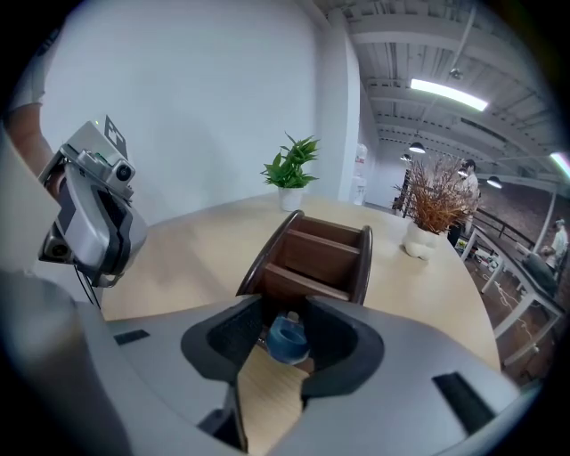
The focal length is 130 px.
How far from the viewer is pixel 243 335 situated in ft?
0.24

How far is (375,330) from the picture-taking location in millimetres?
48

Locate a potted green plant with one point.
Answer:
(290, 174)

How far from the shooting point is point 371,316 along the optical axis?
6.0cm

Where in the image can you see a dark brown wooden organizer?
[317, 253]

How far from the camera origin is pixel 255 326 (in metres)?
0.09

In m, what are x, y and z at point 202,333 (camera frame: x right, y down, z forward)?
(-0.039, 0.051, 0.048)

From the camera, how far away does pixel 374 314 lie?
6.1cm

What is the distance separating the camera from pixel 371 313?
0.206 feet

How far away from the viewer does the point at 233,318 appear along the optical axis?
6.6 centimetres

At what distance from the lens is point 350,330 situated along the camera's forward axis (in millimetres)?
55

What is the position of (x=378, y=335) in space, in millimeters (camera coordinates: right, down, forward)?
(43, 51, 45)

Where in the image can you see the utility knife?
[287,337]
